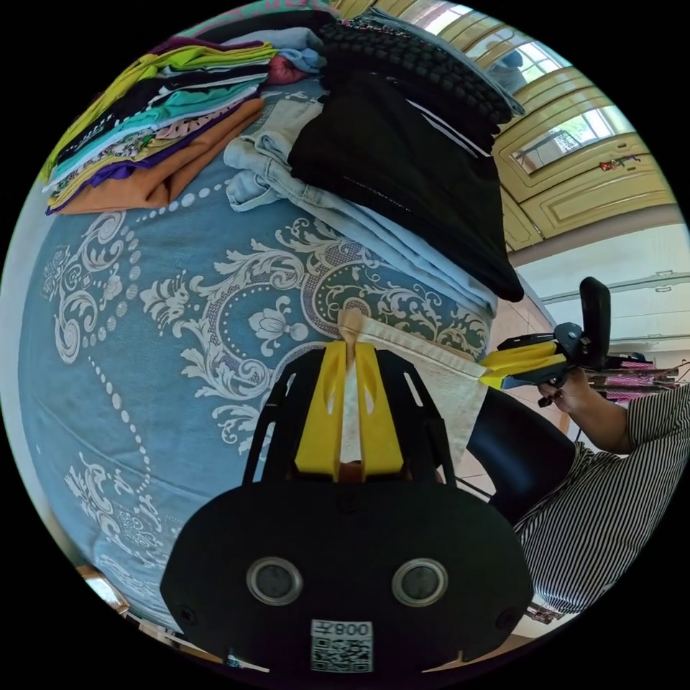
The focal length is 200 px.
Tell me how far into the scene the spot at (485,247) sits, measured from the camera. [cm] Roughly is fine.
24 centimetres
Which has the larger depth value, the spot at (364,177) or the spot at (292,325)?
the spot at (292,325)
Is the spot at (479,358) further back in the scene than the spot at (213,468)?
yes
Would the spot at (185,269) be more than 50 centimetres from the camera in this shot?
no
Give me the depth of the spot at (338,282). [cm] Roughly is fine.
29 centimetres
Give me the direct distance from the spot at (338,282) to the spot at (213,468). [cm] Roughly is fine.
33 centimetres
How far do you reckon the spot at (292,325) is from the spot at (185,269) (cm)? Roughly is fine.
19 centimetres
